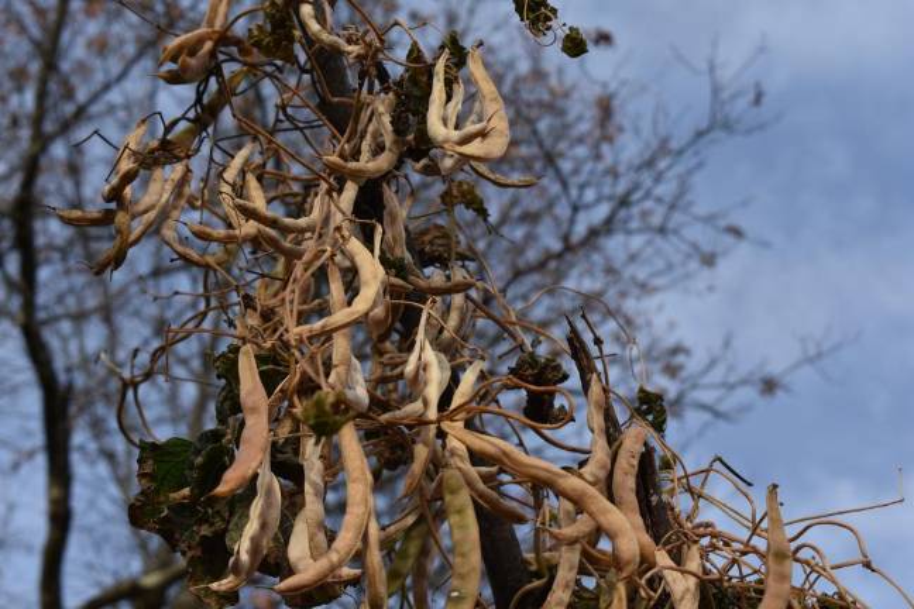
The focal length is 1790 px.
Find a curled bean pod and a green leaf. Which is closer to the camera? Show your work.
Curled bean pod: pixel (562, 489), depth ≈ 94.7 cm
Green leaf: pixel (210, 461), depth ≈ 104.3 cm
Depths: 94.7 < 104.3
Closer to the camera: curled bean pod
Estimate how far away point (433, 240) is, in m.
1.241
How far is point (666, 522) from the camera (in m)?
1.031
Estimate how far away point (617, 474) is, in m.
1.000
